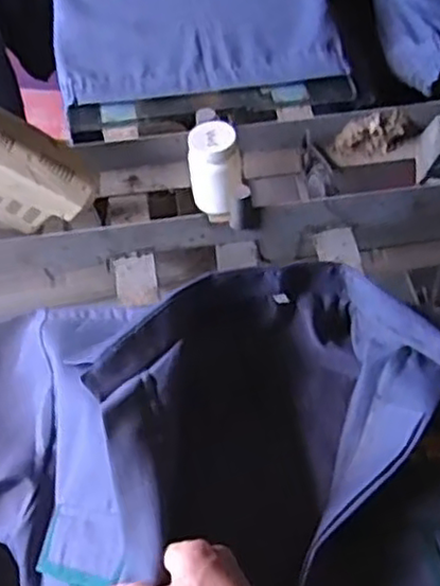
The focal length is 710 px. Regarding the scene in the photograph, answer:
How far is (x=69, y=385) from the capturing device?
651 millimetres

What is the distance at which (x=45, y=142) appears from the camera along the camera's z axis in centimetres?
84.1

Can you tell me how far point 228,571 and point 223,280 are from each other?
307 mm

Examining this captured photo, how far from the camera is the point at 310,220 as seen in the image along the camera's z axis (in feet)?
2.861

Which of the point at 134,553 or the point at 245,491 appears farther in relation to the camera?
the point at 245,491

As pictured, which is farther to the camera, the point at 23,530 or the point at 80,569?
the point at 23,530

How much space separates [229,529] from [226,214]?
16.16 inches

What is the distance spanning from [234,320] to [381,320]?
145mm

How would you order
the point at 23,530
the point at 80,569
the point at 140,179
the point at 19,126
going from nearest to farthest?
the point at 80,569
the point at 23,530
the point at 19,126
the point at 140,179

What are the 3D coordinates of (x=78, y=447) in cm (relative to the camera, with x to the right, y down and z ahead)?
(-12.6, 13.9, 62.9)

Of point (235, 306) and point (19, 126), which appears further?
point (19, 126)

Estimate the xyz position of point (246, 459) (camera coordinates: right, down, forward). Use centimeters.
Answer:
(2.4, 15.1, 62.9)

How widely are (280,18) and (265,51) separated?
0.086 meters

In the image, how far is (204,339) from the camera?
2.191ft

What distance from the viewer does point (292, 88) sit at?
1.070 meters

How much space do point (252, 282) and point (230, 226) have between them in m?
0.168

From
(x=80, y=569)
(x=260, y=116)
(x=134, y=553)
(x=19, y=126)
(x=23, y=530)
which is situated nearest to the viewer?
(x=134, y=553)

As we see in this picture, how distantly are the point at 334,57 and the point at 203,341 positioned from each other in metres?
0.600

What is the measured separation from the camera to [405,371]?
0.654m

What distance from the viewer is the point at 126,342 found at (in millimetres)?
641

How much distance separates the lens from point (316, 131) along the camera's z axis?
3.188 feet

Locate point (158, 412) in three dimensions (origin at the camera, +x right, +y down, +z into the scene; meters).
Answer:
(-0.052, 0.102, 0.596)

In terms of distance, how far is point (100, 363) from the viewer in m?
0.624
